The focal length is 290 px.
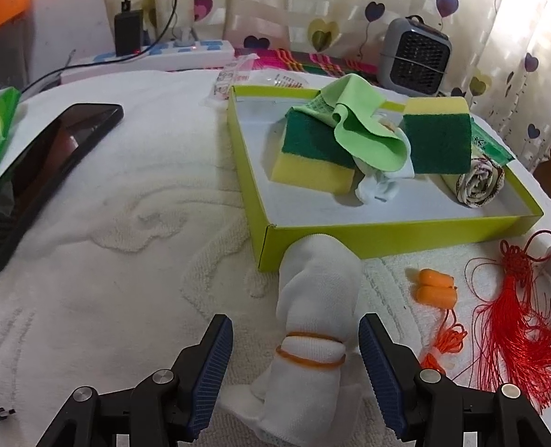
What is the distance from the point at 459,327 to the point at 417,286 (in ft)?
0.13

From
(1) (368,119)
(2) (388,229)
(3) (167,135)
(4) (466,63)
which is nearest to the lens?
(2) (388,229)

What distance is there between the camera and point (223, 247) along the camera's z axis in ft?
0.50

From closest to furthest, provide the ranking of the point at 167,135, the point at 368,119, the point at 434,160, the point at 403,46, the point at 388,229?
1. the point at 388,229
2. the point at 368,119
3. the point at 434,160
4. the point at 167,135
5. the point at 403,46

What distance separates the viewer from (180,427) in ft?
0.19

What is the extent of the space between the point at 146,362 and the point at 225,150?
0.15m

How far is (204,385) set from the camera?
0.248 feet

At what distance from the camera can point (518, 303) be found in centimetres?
15.0

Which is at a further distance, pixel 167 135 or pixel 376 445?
pixel 167 135

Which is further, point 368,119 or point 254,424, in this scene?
point 368,119

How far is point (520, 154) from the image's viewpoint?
0.68 m

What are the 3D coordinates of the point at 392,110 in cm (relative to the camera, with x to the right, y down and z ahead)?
(11.3, -11.5, 25.3)

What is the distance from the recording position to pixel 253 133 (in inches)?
8.71

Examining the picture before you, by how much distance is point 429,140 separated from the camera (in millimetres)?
172

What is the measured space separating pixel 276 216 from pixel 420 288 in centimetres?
9.5

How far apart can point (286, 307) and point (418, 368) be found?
0.174ft

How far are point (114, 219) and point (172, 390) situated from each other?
118mm

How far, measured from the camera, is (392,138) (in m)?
0.15

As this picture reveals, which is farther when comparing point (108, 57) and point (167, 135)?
point (108, 57)

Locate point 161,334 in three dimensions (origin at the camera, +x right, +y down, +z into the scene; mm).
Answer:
(-53, 49, 116)

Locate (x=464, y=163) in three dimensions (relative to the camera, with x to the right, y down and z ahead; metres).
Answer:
(0.136, -0.047, 0.174)

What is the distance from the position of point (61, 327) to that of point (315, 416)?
124mm

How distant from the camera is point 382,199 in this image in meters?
0.19
